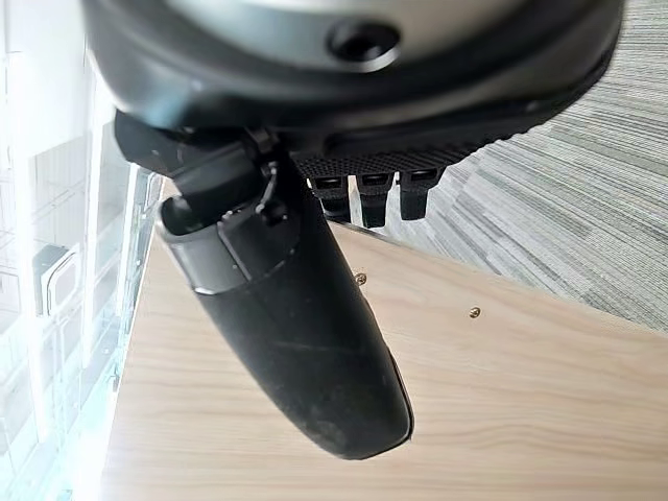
- the point at x=312, y=109 vs the point at x=588, y=201, which is further away
- the point at x=588, y=201
- For this image, determine the depth of the point at x=641, y=56.
- 68.6 cm
- Which sits further from the lens, the point at x=325, y=145 or the point at x=627, y=239?
- the point at x=627, y=239
- The point at x=405, y=151 is how far from the camera?
- 6.5 cm
- Calculate the distance from the point at x=614, y=69 to the point at x=325, y=145.
- 104.8 cm
- I need the actual distance from the point at x=312, y=109 to the point at x=641, y=56, not the on-screen one.
- 104.2 cm
- Give the depth of the point at x=614, y=69 relative to the camera.
- 73.5 cm
- What's the as-the-crow-flies distance from the point at x=627, y=239 to the point at x=405, y=151?
- 84.5 cm
